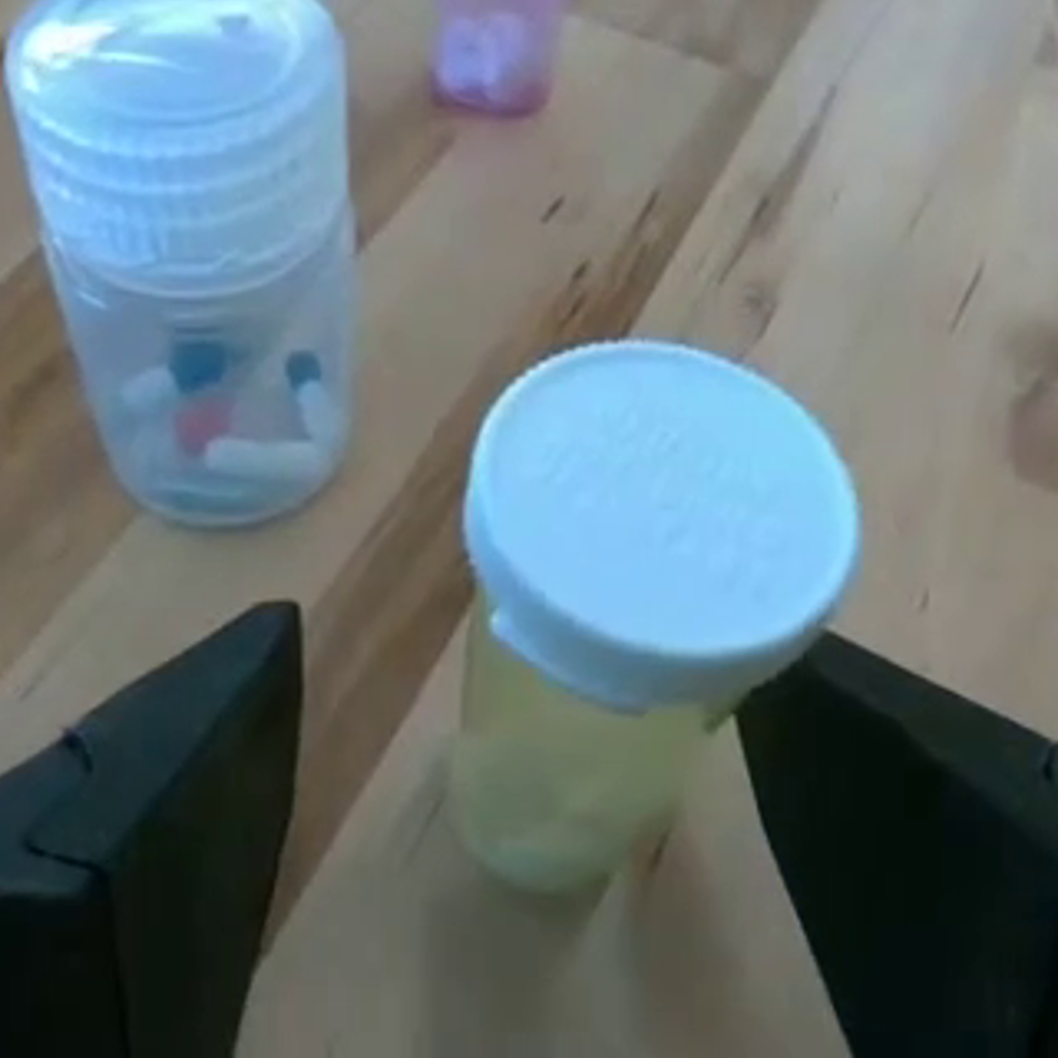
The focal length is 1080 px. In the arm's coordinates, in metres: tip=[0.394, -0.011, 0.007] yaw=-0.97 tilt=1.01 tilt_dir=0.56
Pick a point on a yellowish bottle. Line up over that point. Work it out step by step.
Yellowish bottle: pixel (649, 613)
Spot straight below the gripper: (539, 658)
Error right in the image: about 0.001 m
Error up in the image: about -0.019 m (measured in the arm's xy plane; from this camera angle, the point appears above the landing spot)
Image right, in the arm's axes = (cos(yaw), sin(yaw)) = (cos(-0.97), sin(-0.97)) = (0.565, -0.825)
Image up, in the arm's axes = (-sin(yaw), cos(yaw)) = (0.825, 0.565)
Move = error right * image right + error up * image up = 0.001 * (0.565, -0.825) + (-0.019) * (0.825, 0.565) = (-0.015, -0.012) m
Goal = tip + move = (0.394, -0.011) + (-0.015, -0.012) = (0.379, -0.023) m
Length of the move = sqrt((-0.015)^2 + (-0.012)^2) = 0.019 m
Lined up before moving (within 0.02 m)? 0.019 < 0.02, so yes
